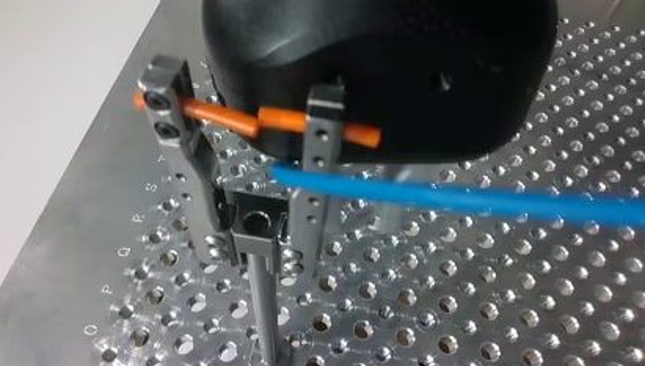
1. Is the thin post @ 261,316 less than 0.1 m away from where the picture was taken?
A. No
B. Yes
A
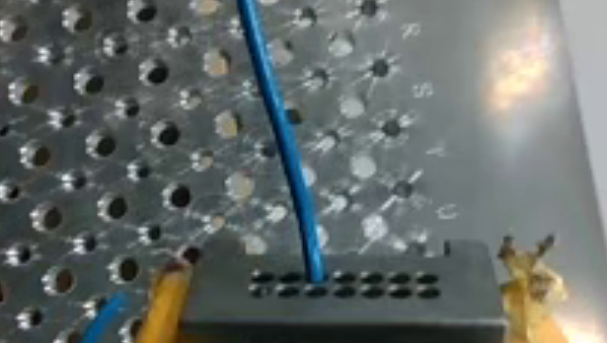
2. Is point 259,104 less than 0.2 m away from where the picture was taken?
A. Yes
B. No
B
